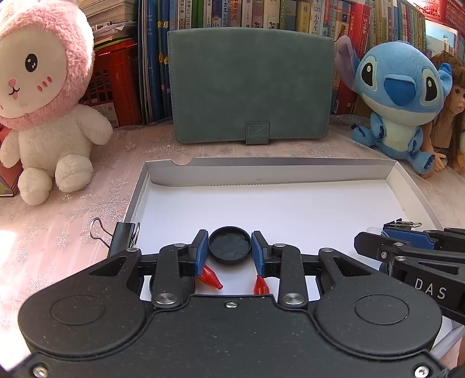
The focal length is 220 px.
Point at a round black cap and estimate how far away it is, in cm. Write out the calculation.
Position in the image: (230, 245)
Edge pixels: (230, 226), (230, 265)
Size in the image = 265 − 226 = 39 px
Actual size ≈ 3.0 cm
Distance from the camera = focal length × actual size / size in the image = 220 × 3.0 / 39 = 16.9 cm
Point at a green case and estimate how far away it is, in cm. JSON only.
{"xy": [250, 87], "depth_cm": 24.6}
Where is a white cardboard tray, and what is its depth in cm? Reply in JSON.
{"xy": [270, 170], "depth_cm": 21.5}
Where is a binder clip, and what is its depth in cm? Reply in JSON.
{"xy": [122, 235], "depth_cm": 13.7}
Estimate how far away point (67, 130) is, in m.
0.197
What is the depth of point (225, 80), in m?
0.239
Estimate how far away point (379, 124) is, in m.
0.270
